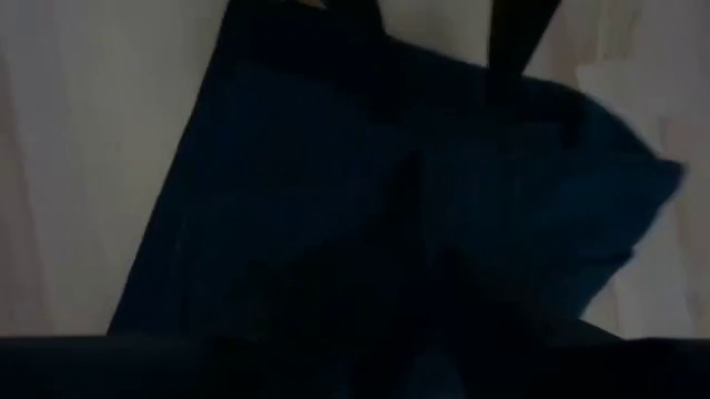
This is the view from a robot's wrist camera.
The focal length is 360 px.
Please report the distance between the lens and the surface at (x=56, y=259). 14.3 centimetres
Please verify whether the lens is less than 26 centimetres from the surface at (x=72, y=218). Yes
camera to the surface at (x=442, y=84) distance pls 16.7 centimetres
